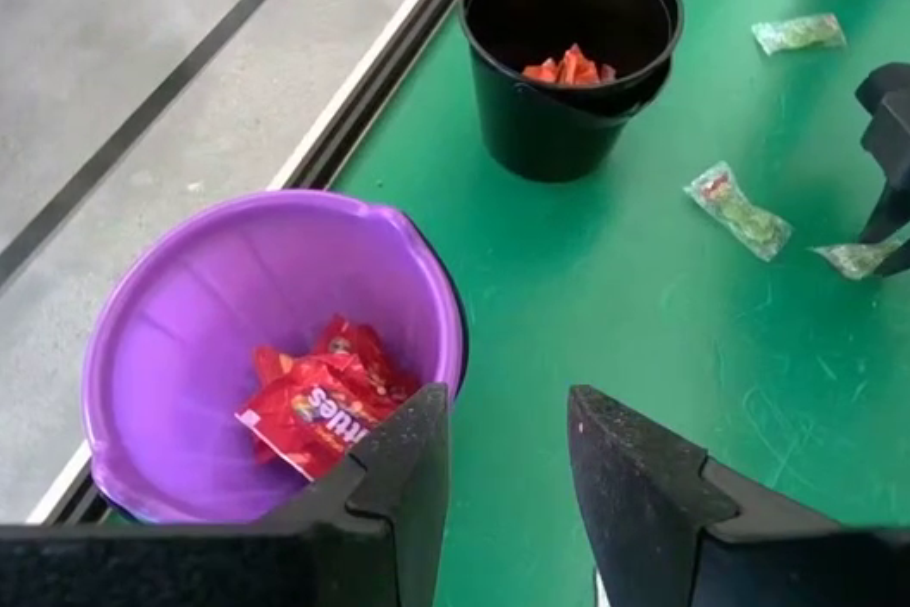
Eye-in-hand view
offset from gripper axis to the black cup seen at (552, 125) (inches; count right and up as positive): 1.9, 1.8
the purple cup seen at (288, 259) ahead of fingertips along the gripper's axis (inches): 8.3
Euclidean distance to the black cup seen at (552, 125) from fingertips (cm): 29.6
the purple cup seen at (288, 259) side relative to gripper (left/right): left
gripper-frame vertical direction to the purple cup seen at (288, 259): down
